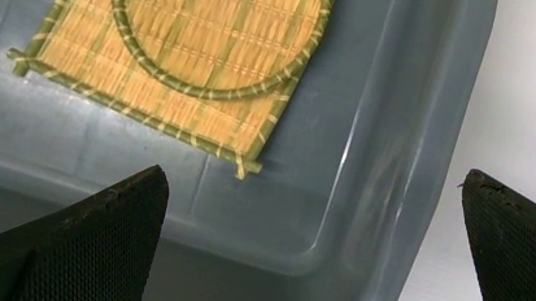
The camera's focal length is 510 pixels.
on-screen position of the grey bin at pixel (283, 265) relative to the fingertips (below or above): Below.
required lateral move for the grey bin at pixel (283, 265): Left.
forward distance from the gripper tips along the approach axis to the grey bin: 0.098 m.
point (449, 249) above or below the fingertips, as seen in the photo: Below.
